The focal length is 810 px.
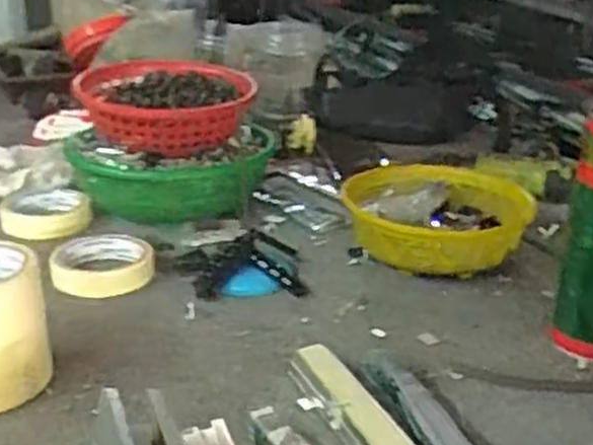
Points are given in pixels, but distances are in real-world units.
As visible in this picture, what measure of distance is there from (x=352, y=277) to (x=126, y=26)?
580mm

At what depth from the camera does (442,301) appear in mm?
748

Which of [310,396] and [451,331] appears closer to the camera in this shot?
[310,396]

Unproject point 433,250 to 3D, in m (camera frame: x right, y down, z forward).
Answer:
(0.130, 0.027, 0.765)

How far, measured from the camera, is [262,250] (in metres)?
0.785

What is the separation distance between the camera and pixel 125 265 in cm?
76.6

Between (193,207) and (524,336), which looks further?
(193,207)

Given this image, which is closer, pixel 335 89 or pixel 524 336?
pixel 524 336

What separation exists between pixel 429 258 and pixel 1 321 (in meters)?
0.391

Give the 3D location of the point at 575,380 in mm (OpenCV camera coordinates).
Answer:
(219, 124, 623)

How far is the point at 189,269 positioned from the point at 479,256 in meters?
0.278

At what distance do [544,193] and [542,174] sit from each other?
0.035 meters

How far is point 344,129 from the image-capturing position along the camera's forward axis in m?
1.258

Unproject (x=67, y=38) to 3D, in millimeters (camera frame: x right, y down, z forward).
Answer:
(-348, -281, 1263)

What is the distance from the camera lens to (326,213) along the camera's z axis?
934 mm

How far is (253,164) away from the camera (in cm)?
95.1

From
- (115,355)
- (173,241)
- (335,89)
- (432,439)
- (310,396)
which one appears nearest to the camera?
(432,439)

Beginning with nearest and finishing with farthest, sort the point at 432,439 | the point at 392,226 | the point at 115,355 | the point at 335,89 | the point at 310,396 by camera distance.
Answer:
the point at 432,439, the point at 310,396, the point at 115,355, the point at 392,226, the point at 335,89

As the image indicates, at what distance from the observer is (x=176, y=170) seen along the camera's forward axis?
2.754ft

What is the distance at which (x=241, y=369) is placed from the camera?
0.635 metres

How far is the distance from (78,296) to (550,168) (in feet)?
1.952

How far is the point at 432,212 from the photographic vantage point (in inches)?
34.18

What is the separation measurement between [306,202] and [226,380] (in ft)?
1.230
